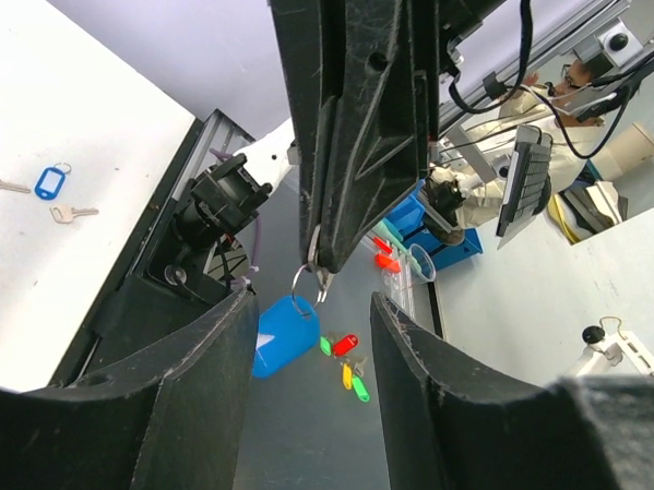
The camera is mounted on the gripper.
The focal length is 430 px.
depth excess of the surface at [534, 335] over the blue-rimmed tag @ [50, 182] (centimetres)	178.6
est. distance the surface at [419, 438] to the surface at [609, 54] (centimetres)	76.9
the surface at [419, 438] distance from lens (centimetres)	6.7
